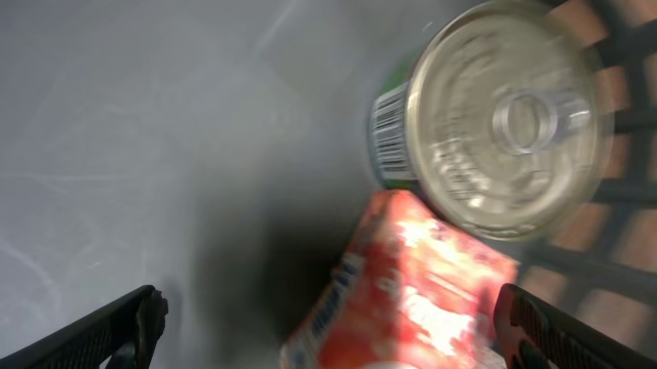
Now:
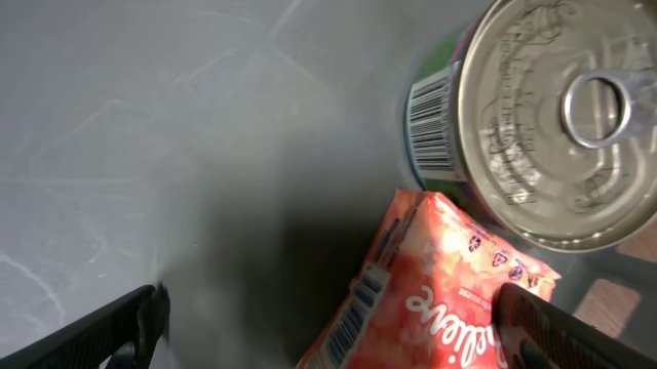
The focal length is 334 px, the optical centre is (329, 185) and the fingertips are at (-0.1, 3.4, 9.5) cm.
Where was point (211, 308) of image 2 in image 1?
[202, 303]
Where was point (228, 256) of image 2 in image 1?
[217, 254]
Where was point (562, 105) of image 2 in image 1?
[500, 116]
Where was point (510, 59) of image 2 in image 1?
[456, 78]
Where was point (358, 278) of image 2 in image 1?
[338, 266]
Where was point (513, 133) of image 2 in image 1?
[460, 140]
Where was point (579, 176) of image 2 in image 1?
[509, 179]
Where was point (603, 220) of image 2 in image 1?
[529, 217]
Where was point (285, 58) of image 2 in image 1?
[267, 71]
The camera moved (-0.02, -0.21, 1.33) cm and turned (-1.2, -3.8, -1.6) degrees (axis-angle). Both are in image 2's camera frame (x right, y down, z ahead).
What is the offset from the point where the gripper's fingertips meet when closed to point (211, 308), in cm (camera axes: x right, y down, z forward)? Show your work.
Same point in image 1: (202, 303)
Lens distortion: small
With the camera's turn undone = (202, 303) rotated by (1.2, 3.8, 1.6) degrees = (225, 289)
Parallax in y = 289 − 308 = -19 px
Pixels from centre = 289 − 185 = 104 px
Depth = (focal length × move down − pixels from centre × move ahead) ÷ parallax = (334 × (-0.21) − 104 × 1.33) ÷ (-19) = (-70.14 − 138.32) ÷ (-19) = -208.46 ÷ (-19) = 11.0 cm
Right of the camera = (x − centre x) × depth ÷ focal length = (211 − 329) × 11.0 ÷ 334 = -3.9 cm
Down from the camera = (y − centre y) × depth ÷ focal length = (308 − 185) × 11.0 ÷ 334 = 4.1 cm
From the fingertips = (right, down, depth) − fingertips = (-3.9, 4.1, 11.0) − (-0.1, 3.4, 9.5) = (-3.8, 0.7, 1.5) cm
Between the fingers? maybe
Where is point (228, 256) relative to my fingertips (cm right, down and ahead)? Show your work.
Same point in image 1: (217, 254)
Lens distortion: small
With the camera's turn undone = (217, 254) rotated by (1.2, 3.8, 1.6) degrees = (240, 243)
Parallax in y = 243 − 256 = -13 px
Pixels from centre = 243 − 185 = 58 px
Depth = (focal length × move down − pixels from centre × move ahead) ÷ parallax = (334 × (-0.21) − 58 × 1.33) ÷ (-13) = (-70.14 − 77.14) ÷ (-13) = -147.28 ÷ (-13) = 11.3 cm
Right of the camera = (x − centre x) × depth ÷ focal length = (228 − 329) × 11.3 ÷ 334 = -3.4 cm
Down from the camera = (y − centre y) × depth ÷ focal length = (256 − 185) × 11.3 ÷ 334 = 2.4 cm
From the fingertips = (right, down, depth) − fingertips = (-3.4, 2.4, 11.3) − (-0.1, 3.4, 9.5) = (-3.3, -1.0, 1.8) cm
Between the fingers? no
